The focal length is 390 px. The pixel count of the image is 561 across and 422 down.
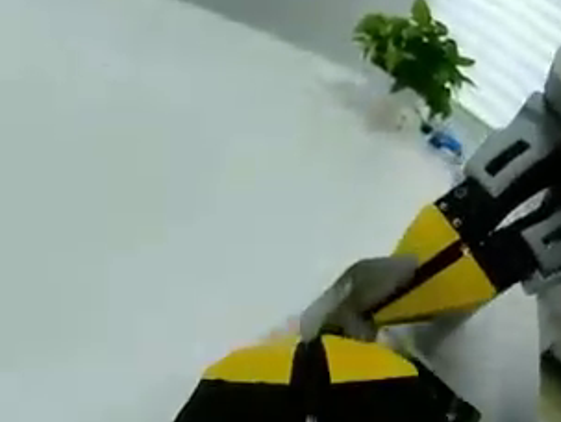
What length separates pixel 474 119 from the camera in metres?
2.214

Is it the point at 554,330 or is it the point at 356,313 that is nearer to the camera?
the point at 356,313

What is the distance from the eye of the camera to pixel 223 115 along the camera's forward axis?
0.481 m

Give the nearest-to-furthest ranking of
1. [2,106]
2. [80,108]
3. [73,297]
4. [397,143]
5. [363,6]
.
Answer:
[73,297] → [2,106] → [80,108] → [397,143] → [363,6]

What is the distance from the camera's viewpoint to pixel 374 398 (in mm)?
76

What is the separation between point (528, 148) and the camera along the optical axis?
15.2cm

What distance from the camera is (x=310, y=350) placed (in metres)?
0.113

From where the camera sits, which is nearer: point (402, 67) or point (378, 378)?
point (378, 378)

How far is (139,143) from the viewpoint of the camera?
12.88 inches

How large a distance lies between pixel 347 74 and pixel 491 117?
119.7 centimetres

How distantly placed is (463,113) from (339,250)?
2.270 m

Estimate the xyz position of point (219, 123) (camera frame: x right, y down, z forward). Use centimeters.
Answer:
(-7.3, -10.3, 45.6)

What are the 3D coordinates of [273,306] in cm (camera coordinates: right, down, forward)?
(-0.5, 6.4, 25.8)

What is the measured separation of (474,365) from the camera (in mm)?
314

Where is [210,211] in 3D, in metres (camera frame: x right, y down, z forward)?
(-0.055, 0.001, 0.306)

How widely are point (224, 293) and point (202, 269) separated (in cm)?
2.2

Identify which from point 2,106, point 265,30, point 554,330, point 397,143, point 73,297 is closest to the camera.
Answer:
point 73,297

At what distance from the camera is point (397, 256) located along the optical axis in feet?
0.486

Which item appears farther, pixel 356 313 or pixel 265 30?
pixel 265 30

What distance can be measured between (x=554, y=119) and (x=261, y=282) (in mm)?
209

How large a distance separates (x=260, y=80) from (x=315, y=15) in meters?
2.239

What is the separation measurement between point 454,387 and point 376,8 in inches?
104.96

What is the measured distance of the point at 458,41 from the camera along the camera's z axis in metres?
2.177
